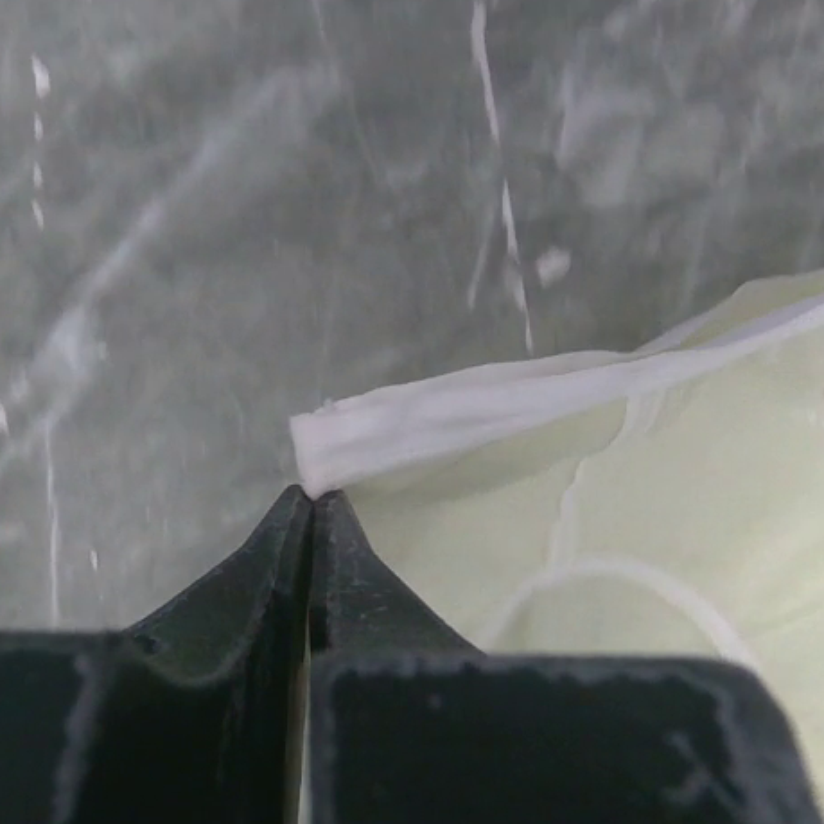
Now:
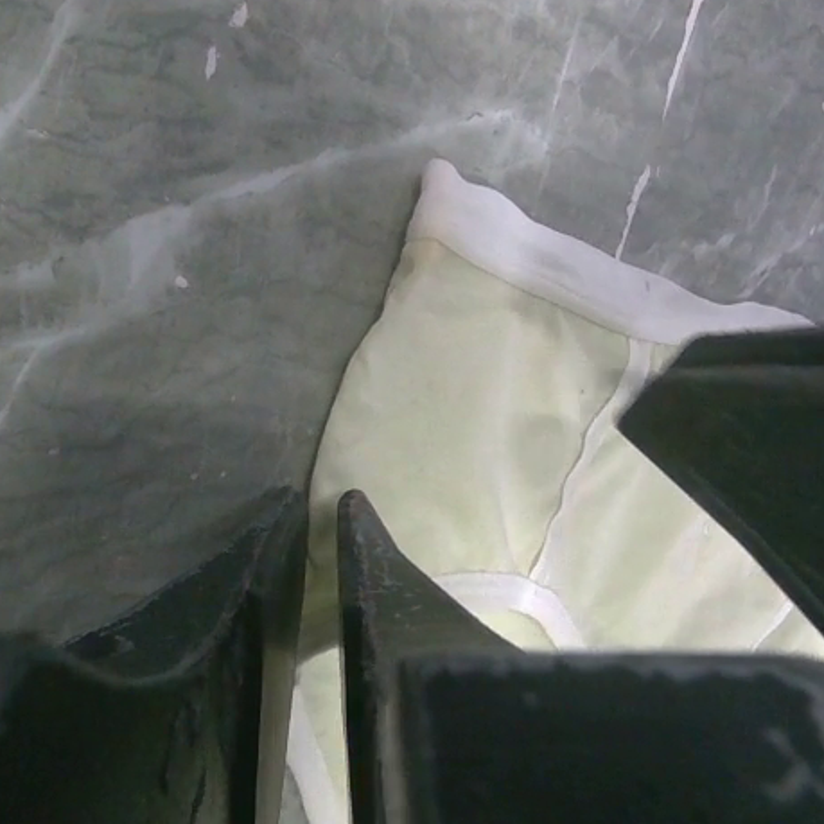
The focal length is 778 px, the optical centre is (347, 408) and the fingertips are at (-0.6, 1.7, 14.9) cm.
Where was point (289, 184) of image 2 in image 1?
[133, 249]
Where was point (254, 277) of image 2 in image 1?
[146, 320]
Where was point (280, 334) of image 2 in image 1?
[190, 346]
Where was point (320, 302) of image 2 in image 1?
[206, 311]
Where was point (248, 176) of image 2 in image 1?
[104, 262]
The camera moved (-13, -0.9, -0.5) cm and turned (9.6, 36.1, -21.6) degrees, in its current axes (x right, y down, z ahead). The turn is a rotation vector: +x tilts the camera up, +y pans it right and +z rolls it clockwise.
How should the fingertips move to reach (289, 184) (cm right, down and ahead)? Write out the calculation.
Match in image 1: (133, 249)
Lens distortion: small
Without the rotation = (133, 249) rotated by (-9.6, -36.1, 21.6) degrees = (-480, 123)
Shift in x = -480 − 289 = -769 px
Pixels from centre = -480 − 347 = -827 px
Depth = (focal length × move right − pixels from centre × move ahead) / shift = (778 × (-13) − (-827) × (-0.5)) / (-769) = (-10114 − 413.5) / (-769) = -10527.5 / (-769) = 13.7 cm
Right of the camera = (x − centre x) × depth / focal length = (289 − 347) × 13.7 / 778 = -1.0 cm
Down from the camera = (y − centre y) × depth / focal length = (184 − 408) × 13.7 / 778 = -3.9 cm
From the fingertips = (right, down, depth) − fingertips = (-1.0, -3.9, 13.7) − (-0.6, 1.7, 14.9) = (-0.4, -5.6, -1.2) cm
If I closed now, would that point be between the fingertips? no
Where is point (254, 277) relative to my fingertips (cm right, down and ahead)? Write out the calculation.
Match in image 1: (146, 320)
Lens distortion: small
Without the rotation = (146, 320) rotated by (-9.6, -36.1, 21.6) degrees = (-515, 220)
Shift in x = -515 − 254 = -769 px
Pixels from centre = -515 − 347 = -862 px
Depth = (focal length × move right − pixels from centre × move ahead) / shift = (778 × (-13) − (-862) × (-0.5)) / (-769) = (-10114 − 431) / (-769) = -10545 / (-769) = 13.7 cm
Right of the camera = (x − centre x) × depth / focal length = (254 − 347) × 13.7 / 778 = -1.6 cm
Down from the camera = (y − centre y) × depth / focal length = (277 − 408) × 13.7 / 778 = -2.3 cm
From the fingertips = (right, down, depth) − fingertips = (-1.6, -2.3, 13.7) − (-0.6, 1.7, 14.9) = (-1.0, -4.0, -1.2) cm
If I closed now, would that point be between the fingertips? no
